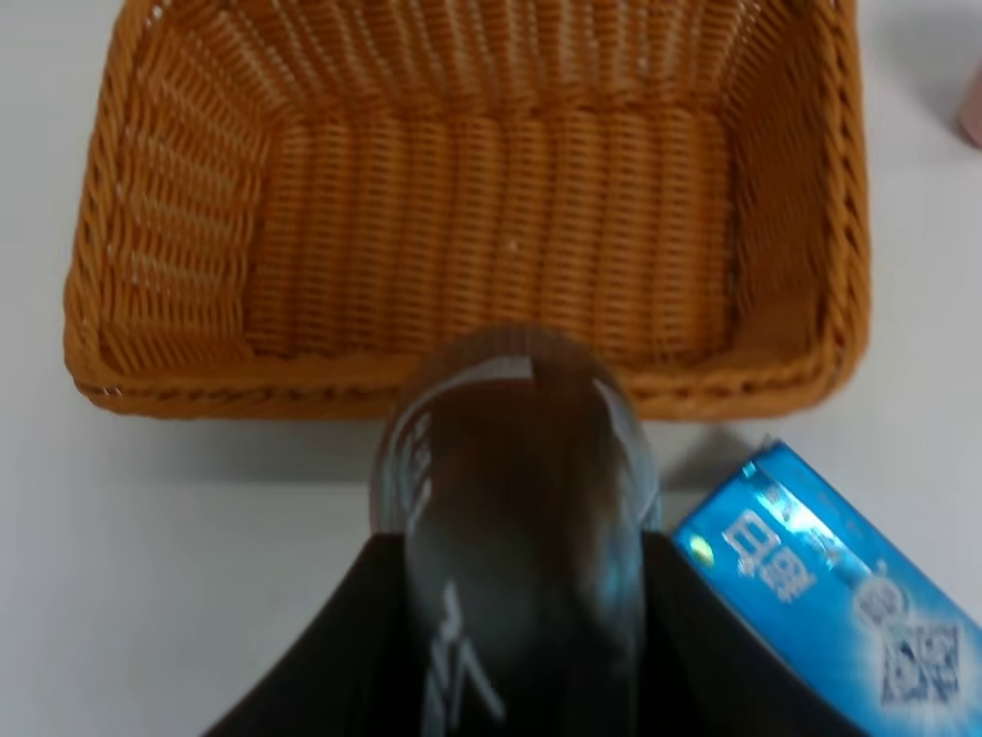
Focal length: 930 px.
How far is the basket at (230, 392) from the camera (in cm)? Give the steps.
Real size ≈ 29.0 cm
Opposite edges: (80, 210), (867, 210)
Size in the image = 867 - 80 = 787 px
Distance from the camera = focal length · real size / size in the image = 930 · 29.0 / 787 = 34.3 cm
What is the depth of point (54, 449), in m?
0.440
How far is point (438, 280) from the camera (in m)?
0.413
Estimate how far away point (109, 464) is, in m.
0.433
